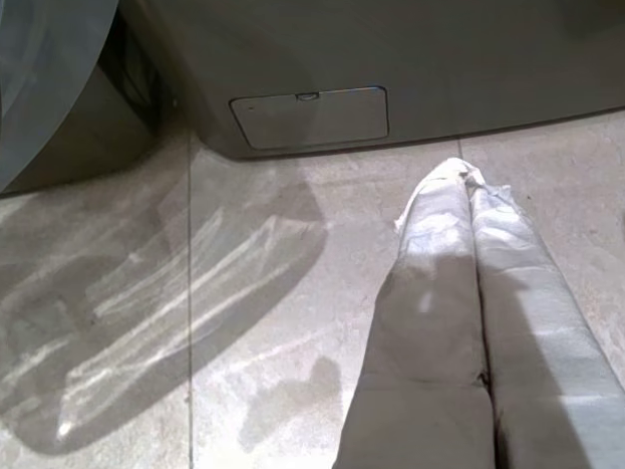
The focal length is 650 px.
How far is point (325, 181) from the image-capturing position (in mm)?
791

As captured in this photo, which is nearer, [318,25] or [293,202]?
[318,25]

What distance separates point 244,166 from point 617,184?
1.481 feet

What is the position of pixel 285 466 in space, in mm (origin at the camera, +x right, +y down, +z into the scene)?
(-26, 237, 683)

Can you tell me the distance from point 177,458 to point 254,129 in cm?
35.6

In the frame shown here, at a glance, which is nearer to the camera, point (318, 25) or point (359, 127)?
point (318, 25)

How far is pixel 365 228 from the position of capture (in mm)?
764

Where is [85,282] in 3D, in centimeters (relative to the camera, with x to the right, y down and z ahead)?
(-25.4, 5.4, 78.5)

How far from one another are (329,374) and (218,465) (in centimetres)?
14.5

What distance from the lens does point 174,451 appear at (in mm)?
705

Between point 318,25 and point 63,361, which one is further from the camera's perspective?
point 63,361

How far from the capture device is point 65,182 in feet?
2.670

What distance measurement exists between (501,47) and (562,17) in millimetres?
63

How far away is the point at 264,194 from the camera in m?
0.796

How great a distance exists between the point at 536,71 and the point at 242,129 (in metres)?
0.320

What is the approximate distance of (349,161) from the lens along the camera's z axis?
0.797m

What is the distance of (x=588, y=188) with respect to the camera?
2.435 feet

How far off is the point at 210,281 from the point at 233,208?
92 millimetres

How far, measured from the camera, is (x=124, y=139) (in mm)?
772

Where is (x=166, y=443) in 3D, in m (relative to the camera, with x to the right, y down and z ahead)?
(-0.150, 0.217, 0.709)

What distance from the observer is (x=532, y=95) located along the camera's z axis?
700 mm
